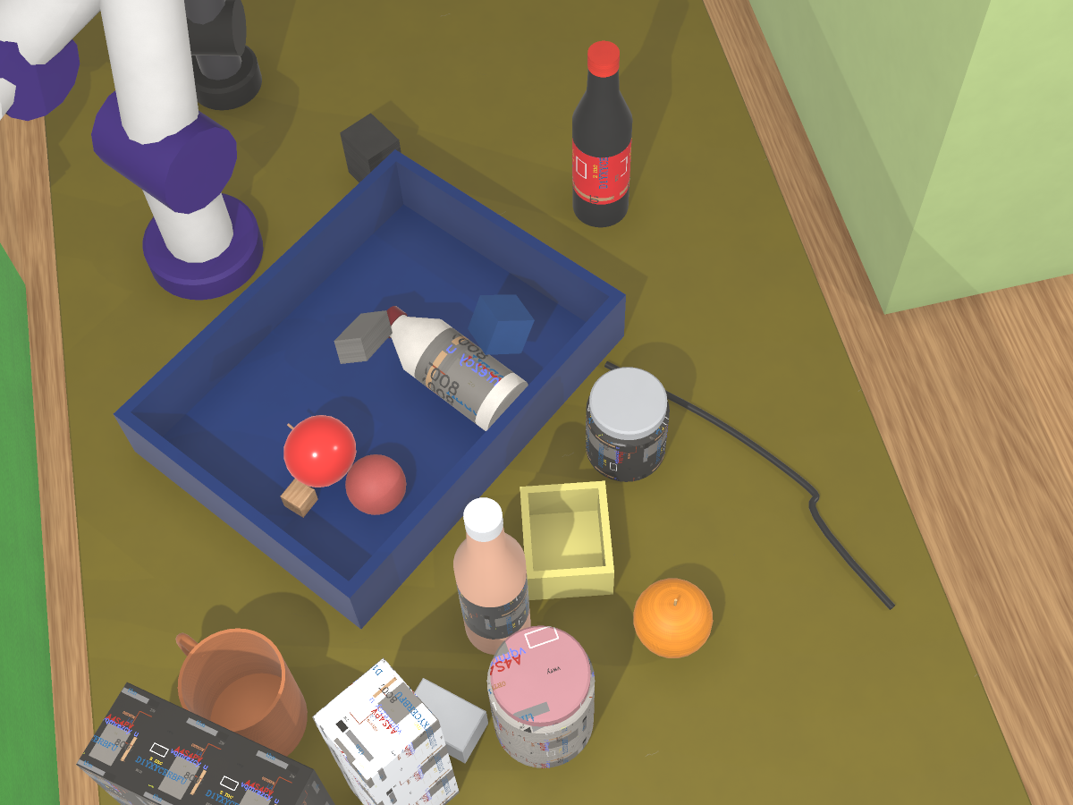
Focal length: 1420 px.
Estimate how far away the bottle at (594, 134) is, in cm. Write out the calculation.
Real size ≈ 5.8 cm
Edges: (572, 134), (631, 134)
Size in pixels = 631 − 572 = 59 px
Depth = focal length × real size ÷ size in pixels = 1420 × 5.8 ÷ 59 = 139.6 cm
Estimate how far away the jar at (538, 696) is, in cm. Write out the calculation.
Real size ≈ 8.5 cm
Edges: (489, 696), (594, 696)
Size in pixels = 594 − 489 = 105 px
Depth = focal length × real size ÷ size in pixels = 1420 × 8.5 ÷ 105 = 115.0 cm
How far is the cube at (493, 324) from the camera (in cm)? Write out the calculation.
Real size ≈ 6.3 cm
Edges: (468, 325), (532, 323)
Size in pixels = √((532 − 468)² + (325 − 323)²) = 64 px
Depth = focal length × real size ÷ size in pixels = 1420 × 6.3 ÷ 64 = 139.8 cm
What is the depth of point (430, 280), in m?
1.479
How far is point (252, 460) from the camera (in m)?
1.379
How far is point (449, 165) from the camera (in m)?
1.559
